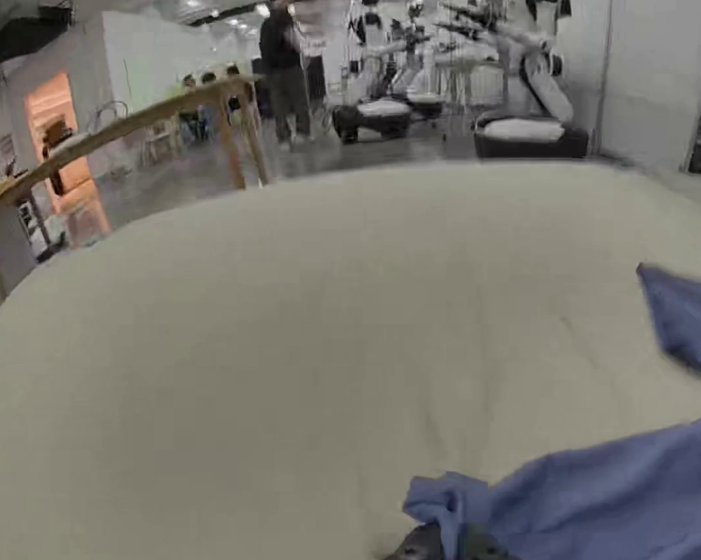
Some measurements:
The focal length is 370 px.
**Is distance camera to the spot at (315, 471) smaller than 20 in?
1) No
2) Yes**
2

**Distance from camera: which is greater, the spot at (187, 332) or the spot at (625, 557)?
1) the spot at (625, 557)
2) the spot at (187, 332)**
2

**Work out how far the spot at (553, 350) is from the camera's viewpoint.
1) 9.5 in
2) 15.5 in
3) 25.4 in
4) 41.5 in**
1

**Can you tell me whether the spot at (504, 443) or the spot at (582, 468) is closer to the camera?
1) the spot at (504, 443)
2) the spot at (582, 468)**
2

**Tell me the distance from the viewpoint to the spot at (521, 46).
1) 15.4 in
2) 69.0 in
3) 146.0 in
4) 32.6 in**
2

